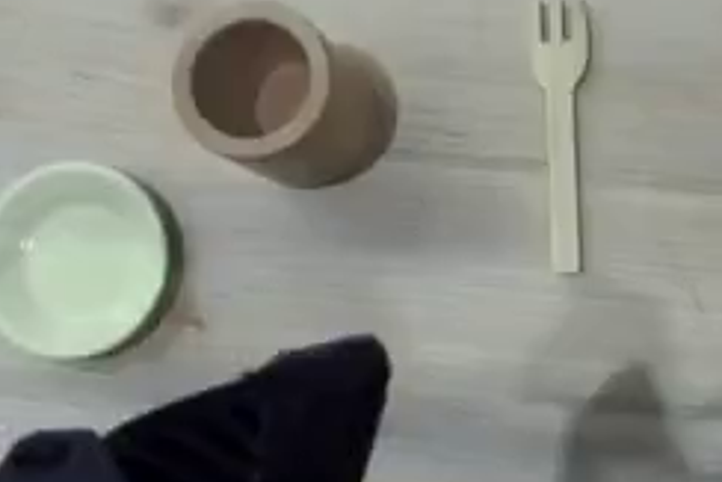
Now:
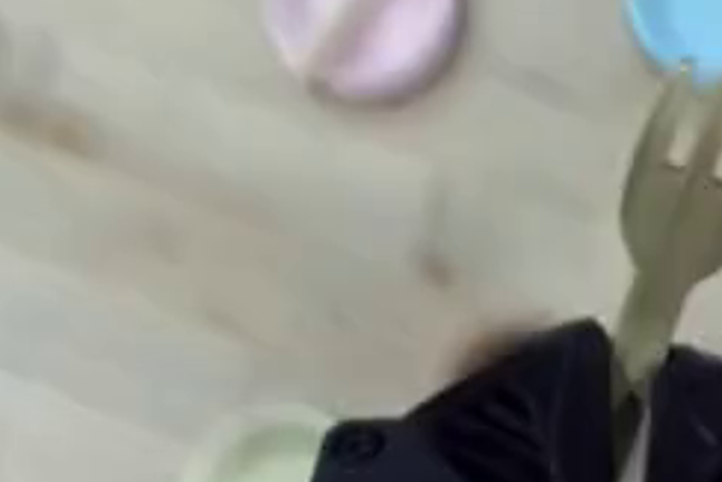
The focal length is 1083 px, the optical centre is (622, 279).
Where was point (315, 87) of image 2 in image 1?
out of view
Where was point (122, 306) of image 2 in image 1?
out of view
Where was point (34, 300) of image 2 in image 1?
out of view
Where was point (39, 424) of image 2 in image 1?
out of view
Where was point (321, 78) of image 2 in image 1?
out of view
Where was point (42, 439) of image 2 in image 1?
out of view
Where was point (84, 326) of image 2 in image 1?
out of view
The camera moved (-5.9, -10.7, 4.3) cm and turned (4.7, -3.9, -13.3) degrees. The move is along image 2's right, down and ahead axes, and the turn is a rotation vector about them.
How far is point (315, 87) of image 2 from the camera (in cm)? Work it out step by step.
Same point in image 1: out of view, so can't triangulate
Depth ≈ 44.6 cm
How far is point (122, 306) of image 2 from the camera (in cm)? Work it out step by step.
Same point in image 1: out of view, so can't triangulate
Depth ≈ 43.7 cm
